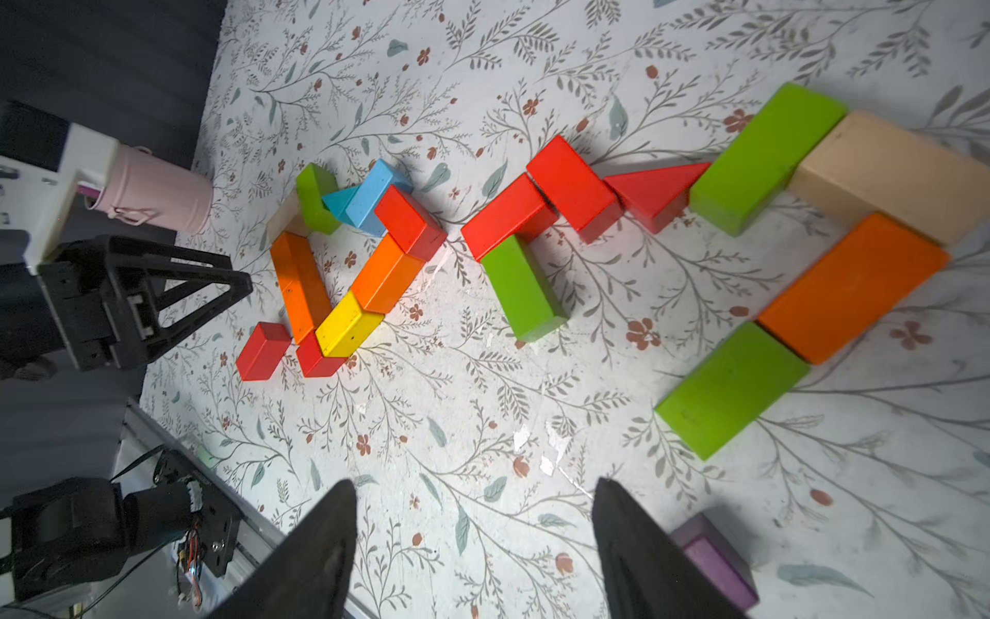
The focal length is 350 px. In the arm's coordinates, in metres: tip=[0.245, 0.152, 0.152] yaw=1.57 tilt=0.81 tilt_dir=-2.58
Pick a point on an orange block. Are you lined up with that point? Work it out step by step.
Orange block: at (881, 261)
Spot straight below the gripper: (594, 433)
Gap right in the image ≈ 0.128 m
Gap up in the image ≈ 0.077 m
Image right, in the arm's axes = (cos(yaw), sin(yaw)) = (cos(1.57), sin(1.57)) = (0.001, 1.000)
Image up, in the arm's axes = (-sin(yaw), cos(yaw)) = (-1.000, 0.001)
Move = gap right · image right + gap up · image up = 0.128 · (0.001, 1.000) + 0.077 · (-1.000, 0.001) = (-0.077, 0.128) m
Target = tip + move = (0.245, 0.152) + (-0.077, 0.128) = (0.168, 0.280) m
Length of the move = √((-0.077)² + 0.128²) = 0.149 m
Lined up (within 0.02 m)? 0.149 ≥ 0.02, so no
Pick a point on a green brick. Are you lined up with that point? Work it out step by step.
Green brick: at (751, 370)
Spot straight below the gripper: (594, 433)
Gap right in the image ≈ 0.079 m
Gap up in the image ≈ 0.035 m
Image right, in the arm's axes = (cos(yaw), sin(yaw)) = (cos(1.57), sin(1.57)) = (0.001, 1.000)
Image up, in the arm's axes = (-sin(yaw), cos(yaw)) = (-1.000, 0.001)
Move = gap right · image right + gap up · image up = 0.079 · (0.001, 1.000) + 0.035 · (-1.000, 0.001) = (-0.035, 0.079) m
Target = tip + move = (0.245, 0.152) + (-0.035, 0.079) = (0.210, 0.231) m
Length of the move = √((-0.035)² + 0.079²) = 0.086 m
Lined up (within 0.02 m)? 0.086 ≥ 0.02, so no
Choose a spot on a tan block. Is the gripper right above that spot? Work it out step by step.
Tan block: at (874, 166)
Spot straight below the gripper: (594, 433)
Gap right in the image ≈ 0.131 m
Gap up in the image ≈ 0.115 m
Image right, in the arm's axes = (cos(yaw), sin(yaw)) = (cos(1.57), sin(1.57)) = (0.001, 1.000)
Image up, in the arm's axes = (-sin(yaw), cos(yaw)) = (-1.000, 0.001)
Move = gap right · image right + gap up · image up = 0.131 · (0.001, 1.000) + 0.115 · (-1.000, 0.001) = (-0.115, 0.131) m
Target = tip + move = (0.245, 0.152) + (-0.115, 0.131) = (0.130, 0.283) m
Length of the move = √((-0.115)² + 0.131²) = 0.174 m
Lined up (within 0.02 m)? 0.174 ≥ 0.02, so no
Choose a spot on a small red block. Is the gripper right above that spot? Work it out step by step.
Small red block: at (269, 340)
Spot straight below the gripper: (594, 433)
Gap right in the image ≈ -0.324 m
Gap up in the image ≈ 0.067 m
Image right, in the arm's axes = (cos(yaw), sin(yaw)) = (cos(1.57), sin(1.57)) = (0.001, 1.000)
Image up, in the arm's axes = (-sin(yaw), cos(yaw)) = (-1.000, 0.001)
Move = gap right · image right + gap up · image up = -0.324 · (0.001, 1.000) + 0.067 · (-1.000, 0.001) = (-0.067, -0.324) m
Target = tip + move = (0.245, 0.152) + (-0.067, -0.324) = (0.178, -0.172) m
Length of the move = √((-0.067)² + (-0.324)²) = 0.331 m
Lined up (within 0.02 m)? 0.331 ≥ 0.02, so no
